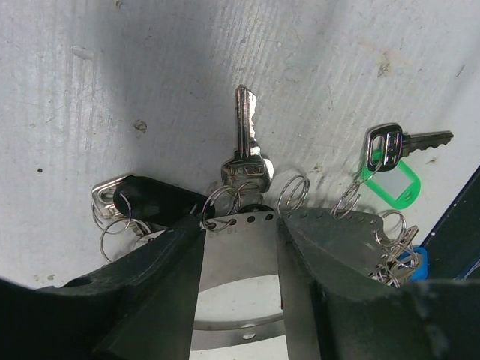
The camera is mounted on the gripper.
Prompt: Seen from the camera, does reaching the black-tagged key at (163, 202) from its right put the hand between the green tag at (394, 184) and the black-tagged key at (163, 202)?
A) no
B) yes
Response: B)

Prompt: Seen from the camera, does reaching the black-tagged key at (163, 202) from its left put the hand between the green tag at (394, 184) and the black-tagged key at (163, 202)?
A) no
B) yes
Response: A)

